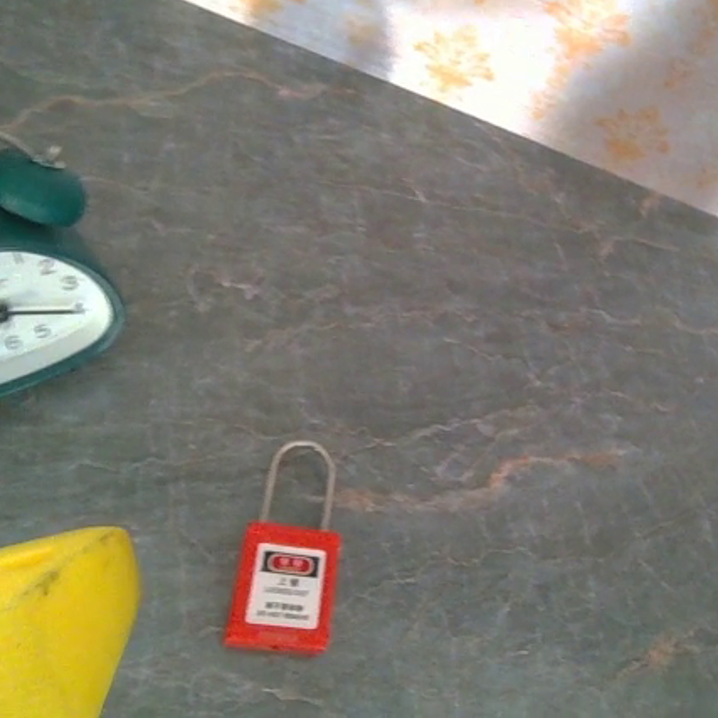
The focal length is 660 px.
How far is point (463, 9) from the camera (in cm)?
43.8
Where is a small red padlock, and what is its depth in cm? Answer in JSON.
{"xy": [285, 587], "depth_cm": 26.0}
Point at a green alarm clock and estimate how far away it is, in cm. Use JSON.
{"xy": [15, 305], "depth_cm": 25.8}
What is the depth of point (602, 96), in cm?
47.2
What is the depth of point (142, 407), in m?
0.300
